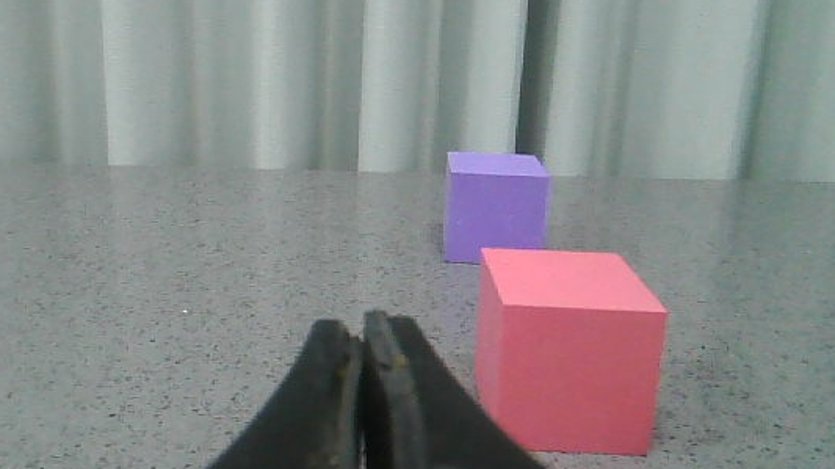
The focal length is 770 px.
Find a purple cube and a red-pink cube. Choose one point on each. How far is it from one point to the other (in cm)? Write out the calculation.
Purple cube: pixel (495, 190), depth ≈ 47.7 cm
Red-pink cube: pixel (569, 322), depth ≈ 28.3 cm
Difference in the image plane ≈ 5.0 cm
Depth difference = 47.7 - 28.3 = 19.4 cm
Distance = √(difference in the image plane² + depth difference²) = √(5.0² + 19.4²) = 20.0 cm
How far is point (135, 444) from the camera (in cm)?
29.5
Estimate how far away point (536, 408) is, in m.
0.29
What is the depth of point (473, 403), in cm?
8.6
